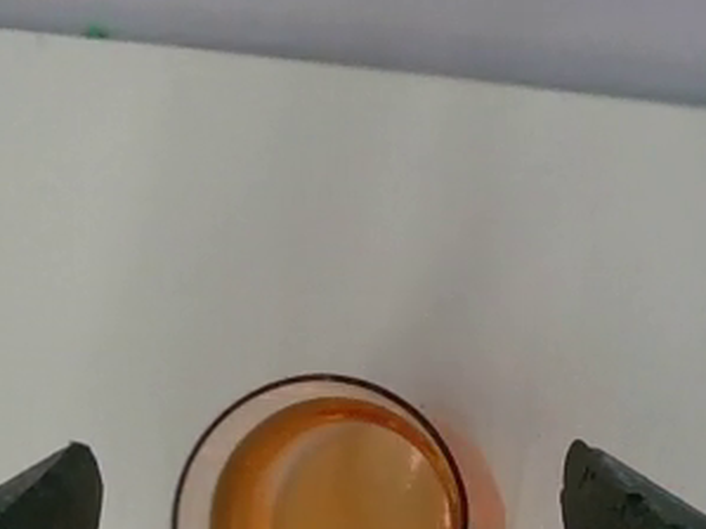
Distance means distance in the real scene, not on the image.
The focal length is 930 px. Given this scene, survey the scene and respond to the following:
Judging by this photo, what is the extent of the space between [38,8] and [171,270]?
0.454 ft

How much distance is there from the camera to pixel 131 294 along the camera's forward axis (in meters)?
0.38

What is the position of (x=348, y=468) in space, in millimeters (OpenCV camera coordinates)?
(-1, 56, 251)

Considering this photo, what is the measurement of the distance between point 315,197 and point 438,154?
52 mm

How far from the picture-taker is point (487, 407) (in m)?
0.34

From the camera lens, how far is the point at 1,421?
36.8 cm

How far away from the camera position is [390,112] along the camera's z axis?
38.3 cm

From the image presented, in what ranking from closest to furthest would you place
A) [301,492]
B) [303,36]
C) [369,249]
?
1. [301,492]
2. [369,249]
3. [303,36]

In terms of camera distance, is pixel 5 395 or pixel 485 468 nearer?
pixel 485 468

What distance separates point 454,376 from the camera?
13.64 inches

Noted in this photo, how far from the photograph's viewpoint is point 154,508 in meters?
0.35

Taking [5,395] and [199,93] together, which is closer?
[5,395]

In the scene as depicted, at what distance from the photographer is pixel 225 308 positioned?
0.37m

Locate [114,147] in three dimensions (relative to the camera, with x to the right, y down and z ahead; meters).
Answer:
(-0.101, -0.049, 0.397)

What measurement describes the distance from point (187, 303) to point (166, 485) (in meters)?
0.07

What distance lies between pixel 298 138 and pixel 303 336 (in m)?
0.08

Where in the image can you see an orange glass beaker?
(336, 527)

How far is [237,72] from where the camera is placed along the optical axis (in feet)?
1.31
